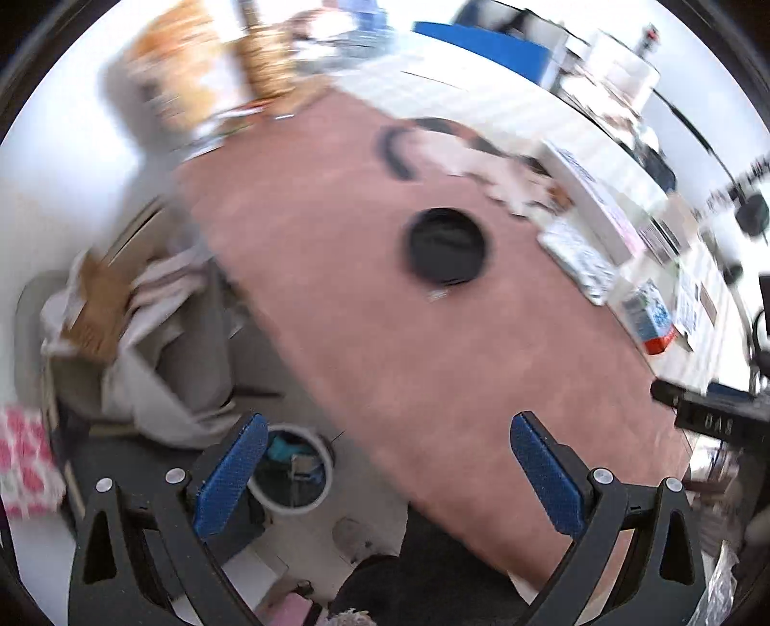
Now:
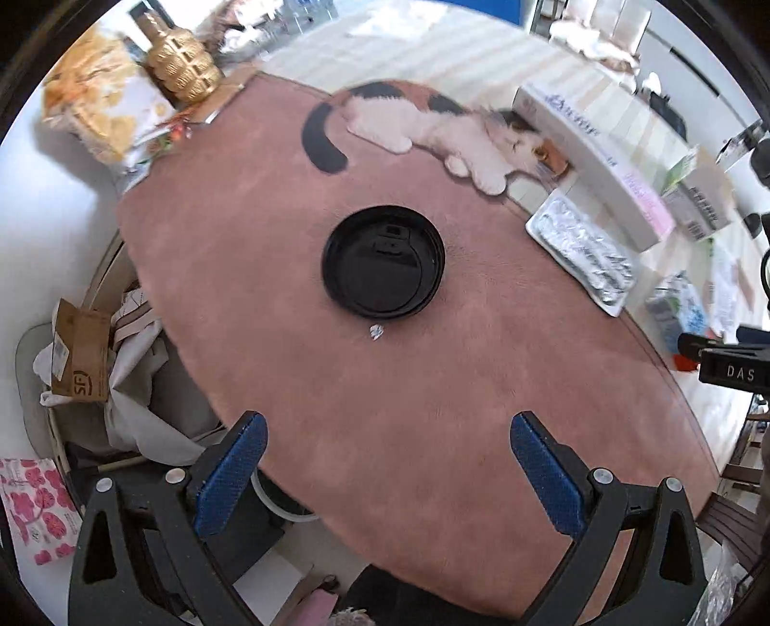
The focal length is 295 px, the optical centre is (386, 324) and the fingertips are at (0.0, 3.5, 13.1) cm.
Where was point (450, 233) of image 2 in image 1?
[489, 235]
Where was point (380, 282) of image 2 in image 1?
[442, 259]
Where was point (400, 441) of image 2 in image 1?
[448, 380]
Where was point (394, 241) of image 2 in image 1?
[453, 232]
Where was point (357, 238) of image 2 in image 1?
[427, 227]
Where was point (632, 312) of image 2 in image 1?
[612, 306]
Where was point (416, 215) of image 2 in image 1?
[469, 218]
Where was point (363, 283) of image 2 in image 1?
[429, 257]
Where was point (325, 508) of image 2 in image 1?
[381, 438]
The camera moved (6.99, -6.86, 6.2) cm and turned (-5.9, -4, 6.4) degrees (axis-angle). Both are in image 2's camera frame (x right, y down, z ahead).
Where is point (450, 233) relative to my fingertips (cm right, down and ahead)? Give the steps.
Match in image 1: (489, 235)
Lens distortion: too large to triangulate
Estimated depth: about 21.8 cm
Right of the camera: about 5.0 cm
Down from the camera: about -7.0 cm
From the fingertips = (right, down, depth) - fingertips = (5.0, -7.0, 21.8) - (0.0, 3.5, 13.1) = (5.0, -10.5, 8.7) cm
Between the fingers? no
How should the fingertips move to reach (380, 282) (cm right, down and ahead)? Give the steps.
Match in image 1: (442, 259)
Lens distortion: small
With the camera's turn undone = (442, 259) rotated by (5.9, 4, -6.4) degrees = (456, 218)
Shift in x = 456 - 380 = 76 px
Pixels from centre = 456 - 386 = 70 px
Depth = (focal length * move right - pixels from centre * move ahead) / shift = (295 * 6.99 - 70 * 6.2) / 76 = (2062.05 - 434) / 76 = 1628.05 / 76 = 21.4 cm
Right of the camera = (x - centre x) * depth / focal length = (380 - 386) * 21.4 / 295 = -0.4 cm
Down from the camera = (y - centre y) * depth / focal length = (282 - 324) * 21.4 / 295 = -3.0 cm
From the fingertips = (right, down, depth) - fingertips = (-0.4, -3.0, 21.4) - (0.0, 3.5, 13.1) = (-0.4, -6.5, 8.3) cm
Between the fingers? no
